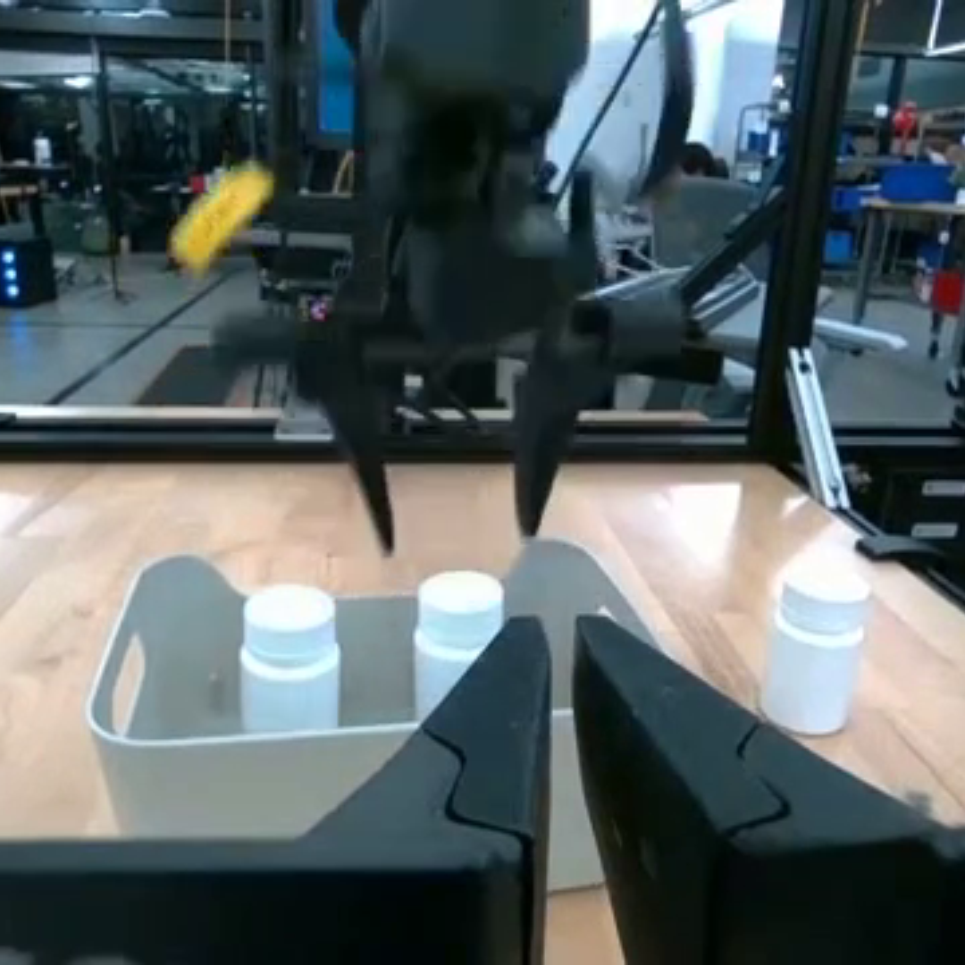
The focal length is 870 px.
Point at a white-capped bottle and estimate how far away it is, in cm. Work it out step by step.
Pixel: (808, 660)
Edge pixels: (771, 638), (858, 652)
Size in the image = √((858 - 771)² + (652 - 638)²) = 88 px
True size ≈ 3.8 cm
Depth = focal length × true size / size in the image = 870 × 3.8 / 88 = 37.6 cm
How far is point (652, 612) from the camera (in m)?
0.51
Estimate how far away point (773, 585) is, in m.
0.55
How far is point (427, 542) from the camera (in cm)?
59.5
